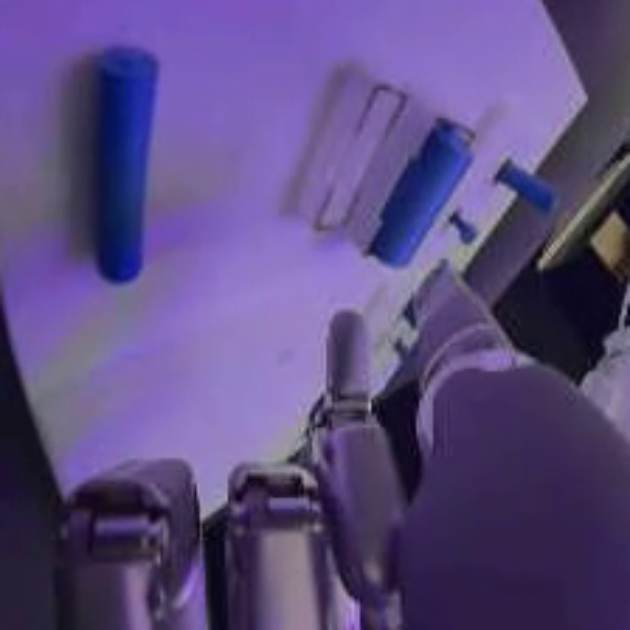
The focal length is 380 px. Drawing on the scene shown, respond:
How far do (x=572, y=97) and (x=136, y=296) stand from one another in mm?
327

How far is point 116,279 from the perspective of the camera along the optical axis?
105 millimetres

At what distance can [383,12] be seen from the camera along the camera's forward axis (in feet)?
0.396

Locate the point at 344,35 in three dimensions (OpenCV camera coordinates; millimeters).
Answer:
(6, -75, 119)

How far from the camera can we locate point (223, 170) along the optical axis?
12.7 centimetres

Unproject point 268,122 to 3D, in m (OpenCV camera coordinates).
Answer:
(-0.017, -0.051, 0.126)

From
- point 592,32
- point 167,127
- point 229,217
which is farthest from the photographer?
point 592,32

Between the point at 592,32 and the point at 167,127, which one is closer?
the point at 167,127

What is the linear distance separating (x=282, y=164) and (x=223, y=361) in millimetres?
90

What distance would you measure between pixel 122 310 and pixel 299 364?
0.149m

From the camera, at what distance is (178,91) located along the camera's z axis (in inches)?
3.93

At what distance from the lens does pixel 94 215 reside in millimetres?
102

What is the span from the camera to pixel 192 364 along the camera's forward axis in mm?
179

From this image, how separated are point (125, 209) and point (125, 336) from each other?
5.8 centimetres

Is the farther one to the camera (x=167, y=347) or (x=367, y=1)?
(x=167, y=347)

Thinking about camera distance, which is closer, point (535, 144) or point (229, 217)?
point (229, 217)

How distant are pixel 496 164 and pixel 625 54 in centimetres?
19.4

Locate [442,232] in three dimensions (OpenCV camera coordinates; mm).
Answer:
(90, -51, 267)

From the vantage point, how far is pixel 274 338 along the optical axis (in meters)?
0.218

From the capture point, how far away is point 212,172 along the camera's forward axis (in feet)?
0.408

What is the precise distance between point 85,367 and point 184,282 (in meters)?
0.044

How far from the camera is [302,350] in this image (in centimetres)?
25.3

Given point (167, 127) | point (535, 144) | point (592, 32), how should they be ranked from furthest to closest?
point (535, 144)
point (592, 32)
point (167, 127)
